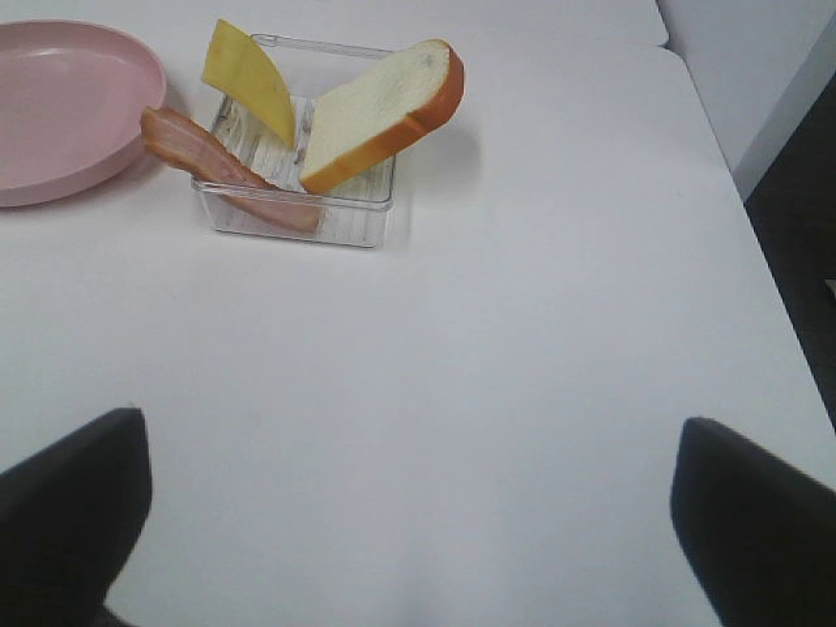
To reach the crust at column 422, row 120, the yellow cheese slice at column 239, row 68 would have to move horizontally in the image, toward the right.
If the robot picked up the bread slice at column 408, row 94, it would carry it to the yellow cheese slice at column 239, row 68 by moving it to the left in the frame.
